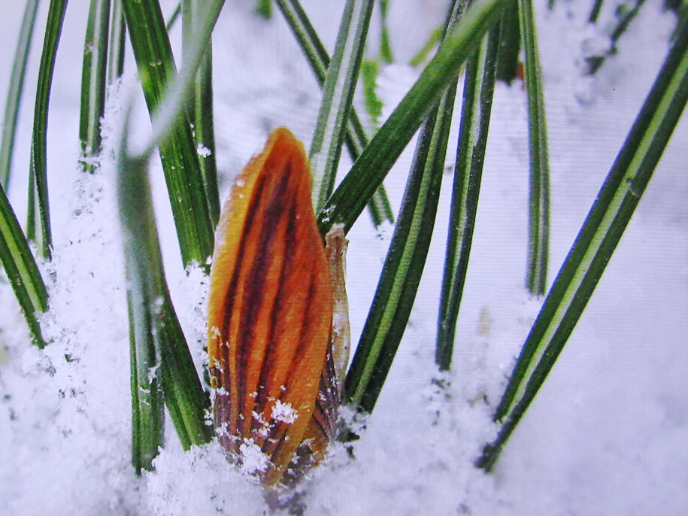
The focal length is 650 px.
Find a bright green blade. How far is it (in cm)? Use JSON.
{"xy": [465, 188], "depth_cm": 6.2}
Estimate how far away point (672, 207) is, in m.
0.084
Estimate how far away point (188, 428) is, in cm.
6.4
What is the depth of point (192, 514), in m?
0.068
